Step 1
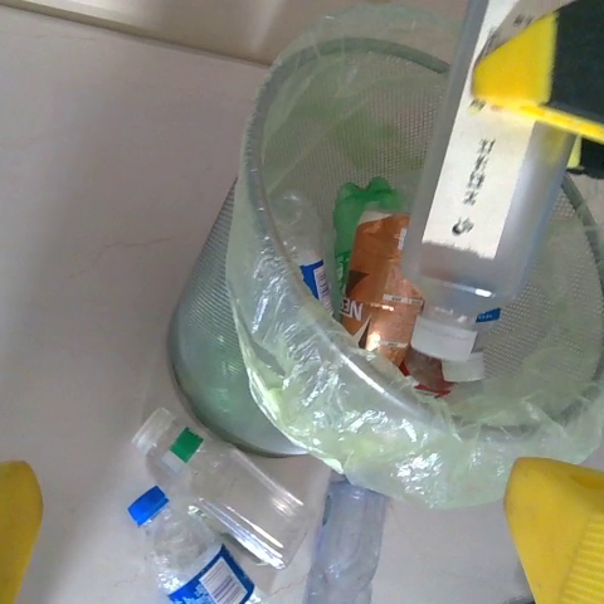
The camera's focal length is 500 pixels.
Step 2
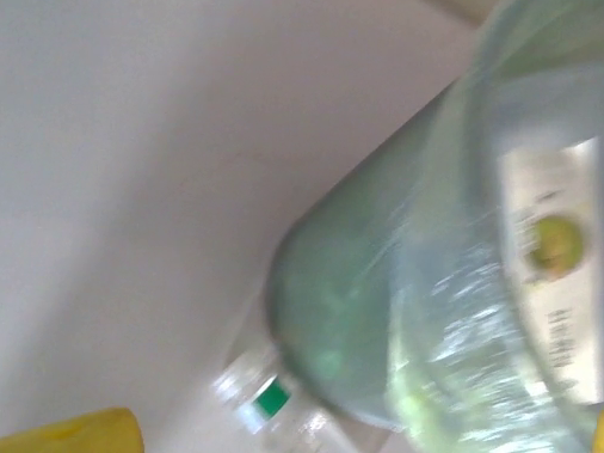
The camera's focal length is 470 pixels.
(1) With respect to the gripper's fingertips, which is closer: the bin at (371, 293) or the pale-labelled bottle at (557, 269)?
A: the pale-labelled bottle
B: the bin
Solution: A
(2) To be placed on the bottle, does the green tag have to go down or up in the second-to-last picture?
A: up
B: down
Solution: B
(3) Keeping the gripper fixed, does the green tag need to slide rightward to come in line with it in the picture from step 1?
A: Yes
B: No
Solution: A
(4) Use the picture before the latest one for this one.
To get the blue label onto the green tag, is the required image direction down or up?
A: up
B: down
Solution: A
